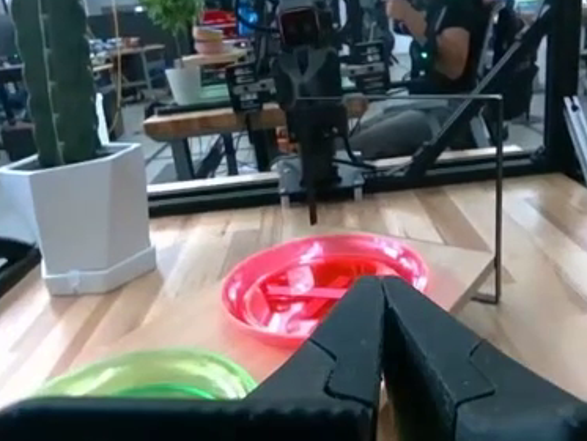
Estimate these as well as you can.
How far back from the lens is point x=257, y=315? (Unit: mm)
388
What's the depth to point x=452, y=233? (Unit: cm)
59.2
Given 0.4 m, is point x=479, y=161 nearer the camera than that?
No.
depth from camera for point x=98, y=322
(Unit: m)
0.512
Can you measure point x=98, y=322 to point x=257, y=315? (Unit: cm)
20.5
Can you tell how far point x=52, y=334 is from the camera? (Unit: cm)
50.1
